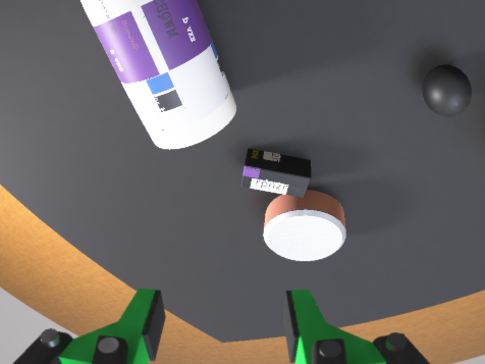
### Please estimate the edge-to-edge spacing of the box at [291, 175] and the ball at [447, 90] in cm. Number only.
11.6

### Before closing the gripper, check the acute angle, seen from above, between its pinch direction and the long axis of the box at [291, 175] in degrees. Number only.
7

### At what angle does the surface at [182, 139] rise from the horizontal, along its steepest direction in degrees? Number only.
6

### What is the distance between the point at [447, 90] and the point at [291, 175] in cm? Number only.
14.6

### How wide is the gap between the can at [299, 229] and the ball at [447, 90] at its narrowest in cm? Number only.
13.4

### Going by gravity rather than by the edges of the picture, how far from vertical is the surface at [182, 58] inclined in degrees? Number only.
47

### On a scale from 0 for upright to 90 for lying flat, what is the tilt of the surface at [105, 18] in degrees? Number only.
75

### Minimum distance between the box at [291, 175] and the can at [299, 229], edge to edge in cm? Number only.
1.0

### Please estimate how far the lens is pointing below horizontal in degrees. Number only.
46

